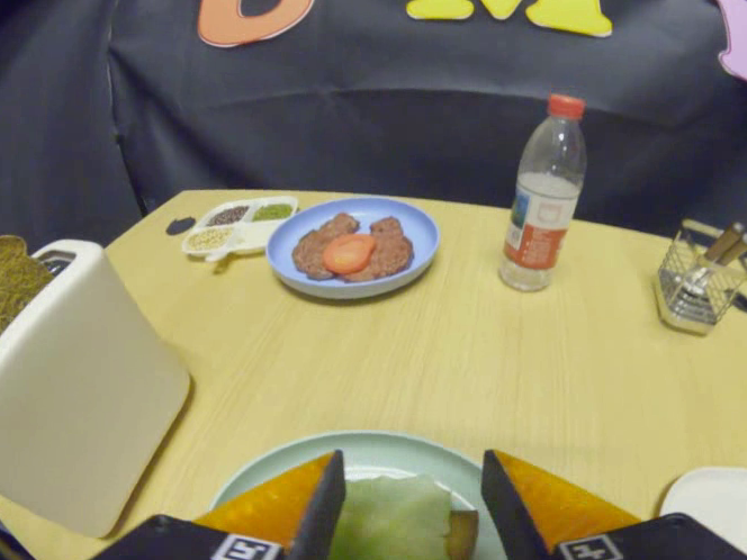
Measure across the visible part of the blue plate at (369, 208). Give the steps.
Real size ≈ 20.9 cm
Edges: (267, 255), (438, 241)
Size in the image = √((438 - 267)² + (255 - 241)²) = 172 px
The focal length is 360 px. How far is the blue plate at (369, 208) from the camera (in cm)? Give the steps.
Distance from the camera = focal length · real size / size in the image = 360 · 20.9 / 172 = 43.7 cm
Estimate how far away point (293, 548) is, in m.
0.068
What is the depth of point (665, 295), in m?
0.346
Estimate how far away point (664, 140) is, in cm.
48.5
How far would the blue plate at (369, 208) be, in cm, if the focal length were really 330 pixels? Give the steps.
Distance from the camera = focal length · real size / size in the image = 330 · 20.9 / 172 = 40.1 cm
